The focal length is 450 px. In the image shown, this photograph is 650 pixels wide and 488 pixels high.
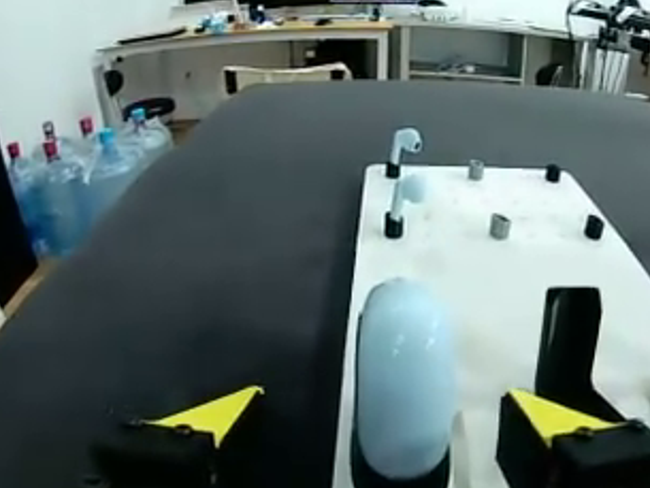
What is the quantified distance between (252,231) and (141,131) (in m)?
1.611

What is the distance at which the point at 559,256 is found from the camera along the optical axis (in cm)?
21.8

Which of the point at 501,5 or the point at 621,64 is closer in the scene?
the point at 621,64

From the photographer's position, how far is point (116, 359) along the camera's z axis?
0.184 m

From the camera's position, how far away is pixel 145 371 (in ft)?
0.582

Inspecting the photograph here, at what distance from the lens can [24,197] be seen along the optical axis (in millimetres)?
1464

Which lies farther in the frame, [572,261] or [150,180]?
[150,180]

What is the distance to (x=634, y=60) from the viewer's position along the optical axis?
1.699 meters

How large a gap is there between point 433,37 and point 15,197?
2.408 meters

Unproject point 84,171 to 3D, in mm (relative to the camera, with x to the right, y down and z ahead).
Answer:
(-869, -246, 1429)

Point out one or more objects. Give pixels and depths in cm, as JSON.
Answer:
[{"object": "earbud case", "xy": [403, 378], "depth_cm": 9.8}]

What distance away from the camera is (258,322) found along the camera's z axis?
0.667 feet

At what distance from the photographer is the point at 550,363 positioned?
0.133m

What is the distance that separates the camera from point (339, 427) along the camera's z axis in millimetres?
144

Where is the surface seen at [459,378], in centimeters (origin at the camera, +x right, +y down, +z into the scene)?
(4.9, 5.1, 15.7)

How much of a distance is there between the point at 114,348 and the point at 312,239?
0.420 feet

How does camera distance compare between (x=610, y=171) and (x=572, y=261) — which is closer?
(x=572, y=261)

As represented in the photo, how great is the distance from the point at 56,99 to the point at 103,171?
92.1cm
